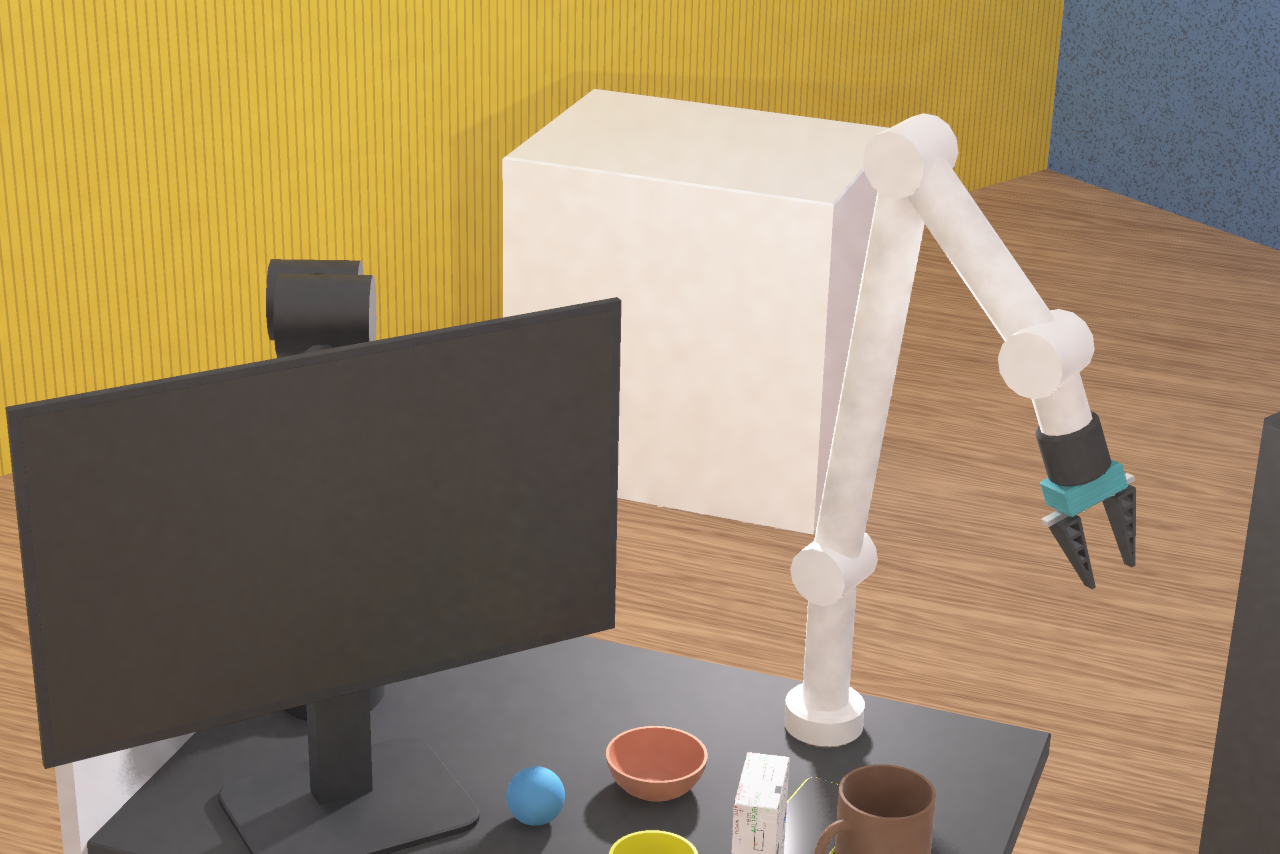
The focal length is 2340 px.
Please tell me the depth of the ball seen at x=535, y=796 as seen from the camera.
2.23 meters.

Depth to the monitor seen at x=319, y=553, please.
2.14 meters.

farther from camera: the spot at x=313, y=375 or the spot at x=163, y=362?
The spot at x=163, y=362.

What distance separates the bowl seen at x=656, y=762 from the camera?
2.35 meters.

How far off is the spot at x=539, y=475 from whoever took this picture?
2.22 meters.

